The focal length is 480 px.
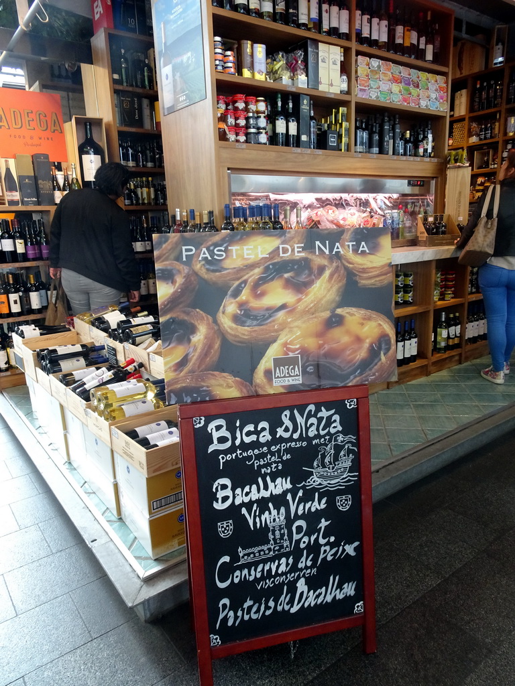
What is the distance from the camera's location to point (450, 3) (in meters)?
5.41

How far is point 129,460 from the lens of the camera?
191cm

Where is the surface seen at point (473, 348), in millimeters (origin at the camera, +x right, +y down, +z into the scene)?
(2093, 55, 4633)

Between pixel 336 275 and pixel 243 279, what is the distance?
294mm

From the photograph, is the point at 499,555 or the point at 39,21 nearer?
the point at 499,555

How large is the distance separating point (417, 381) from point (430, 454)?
1.35 meters

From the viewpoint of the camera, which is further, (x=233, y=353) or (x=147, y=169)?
(x=147, y=169)

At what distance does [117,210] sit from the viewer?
3.79 m

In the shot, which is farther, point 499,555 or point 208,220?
point 208,220

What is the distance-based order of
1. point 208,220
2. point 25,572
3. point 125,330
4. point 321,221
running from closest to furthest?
point 25,572 → point 125,330 → point 208,220 → point 321,221

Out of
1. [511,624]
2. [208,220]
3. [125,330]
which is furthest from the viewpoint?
[208,220]

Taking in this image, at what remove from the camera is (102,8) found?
14.5ft

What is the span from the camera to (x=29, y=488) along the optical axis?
9.13 feet

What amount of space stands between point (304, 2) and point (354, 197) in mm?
1568

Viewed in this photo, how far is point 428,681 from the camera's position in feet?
5.04

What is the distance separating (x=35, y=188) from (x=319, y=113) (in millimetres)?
2666

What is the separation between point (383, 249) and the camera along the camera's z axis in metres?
1.49

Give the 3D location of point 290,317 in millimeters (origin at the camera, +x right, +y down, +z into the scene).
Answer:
(97, -75, 1425)

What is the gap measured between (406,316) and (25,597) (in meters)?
3.39

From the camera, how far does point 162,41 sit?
11.4 ft

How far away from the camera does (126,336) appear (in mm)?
2793

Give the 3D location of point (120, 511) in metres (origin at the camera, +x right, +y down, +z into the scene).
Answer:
(-0.63, 0.78, 2.20)

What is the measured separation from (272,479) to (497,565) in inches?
49.6
